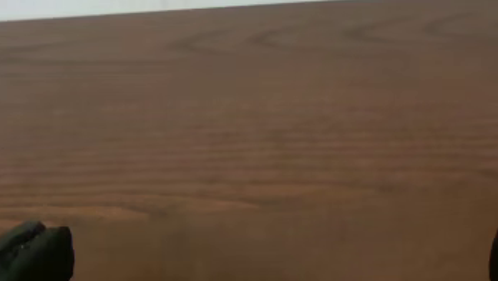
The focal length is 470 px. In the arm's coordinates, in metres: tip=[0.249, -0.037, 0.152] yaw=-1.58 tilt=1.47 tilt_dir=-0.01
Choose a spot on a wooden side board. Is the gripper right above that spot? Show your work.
Wooden side board: at (284, 155)
Where the gripper would land: below the picture
Error right in the picture ≈ -0.001 m
Error up in the picture ≈ 0.218 m
Picture right, in the arm's axes = (cos(yaw), sin(yaw)) = (cos(-1.58), sin(-1.58)) = (-0.009, -1.000)
Picture up, in the arm's axes = (-sin(yaw), cos(yaw)) = (1.000, -0.009)
Move = error right × picture right + error up × picture up = -0.001 × (-0.009, -1.000) + 0.218 × (1.000, -0.009) = (0.218, -0.001) m
Goal = tip + move = (0.249, -0.037) + (0.218, -0.001) = (0.467, -0.038) m
Length of the move = √(0.218² + (-0.001)²) = 0.218 m
Lined up (within 0.02 m)? 0.218 ≥ 0.02, so no
